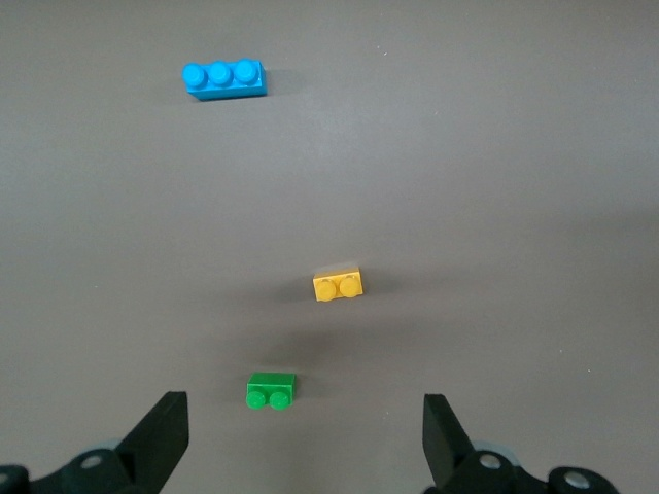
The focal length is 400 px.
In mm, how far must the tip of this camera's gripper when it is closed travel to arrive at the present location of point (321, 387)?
445

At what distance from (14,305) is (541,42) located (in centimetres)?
81.2

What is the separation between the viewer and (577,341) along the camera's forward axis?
573 mm

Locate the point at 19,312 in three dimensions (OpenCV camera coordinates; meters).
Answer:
(-0.455, 0.088, 0.573)

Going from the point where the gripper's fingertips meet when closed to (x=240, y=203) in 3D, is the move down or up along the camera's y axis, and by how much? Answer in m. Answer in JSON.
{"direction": "up", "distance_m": 0.129}

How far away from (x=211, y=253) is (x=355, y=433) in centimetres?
34.2

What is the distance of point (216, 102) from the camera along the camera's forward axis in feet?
1.74

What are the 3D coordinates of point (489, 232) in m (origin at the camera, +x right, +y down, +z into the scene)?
(0.217, -0.027, 0.551)

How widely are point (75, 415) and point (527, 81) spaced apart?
2.634 feet

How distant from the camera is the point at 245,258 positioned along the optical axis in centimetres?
56.0

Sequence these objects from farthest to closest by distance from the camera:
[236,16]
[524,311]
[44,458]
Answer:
[44,458] → [524,311] → [236,16]

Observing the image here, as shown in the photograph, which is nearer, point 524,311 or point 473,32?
point 473,32

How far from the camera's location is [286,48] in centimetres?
51.9

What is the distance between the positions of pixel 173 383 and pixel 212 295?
0.15 m

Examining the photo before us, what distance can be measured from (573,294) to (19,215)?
0.79 m

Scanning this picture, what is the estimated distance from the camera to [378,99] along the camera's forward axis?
52.7cm

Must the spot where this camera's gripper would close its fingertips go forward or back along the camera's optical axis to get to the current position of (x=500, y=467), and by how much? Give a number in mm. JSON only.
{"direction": "back", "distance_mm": 58}

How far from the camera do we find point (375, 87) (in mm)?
525

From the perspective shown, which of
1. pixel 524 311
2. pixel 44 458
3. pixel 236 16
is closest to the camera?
pixel 236 16

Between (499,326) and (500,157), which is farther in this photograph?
(499,326)

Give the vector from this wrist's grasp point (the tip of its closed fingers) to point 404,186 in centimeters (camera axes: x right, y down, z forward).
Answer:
(10.7, -15.0, 37.9)

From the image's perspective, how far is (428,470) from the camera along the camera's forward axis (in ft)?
1.99

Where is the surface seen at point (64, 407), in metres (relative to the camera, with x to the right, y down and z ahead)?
(-0.404, 0.234, 0.595)

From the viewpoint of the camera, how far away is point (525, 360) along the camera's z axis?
0.58 metres

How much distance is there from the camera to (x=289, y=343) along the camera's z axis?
0.58 meters

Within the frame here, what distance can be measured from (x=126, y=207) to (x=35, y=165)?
13.4cm
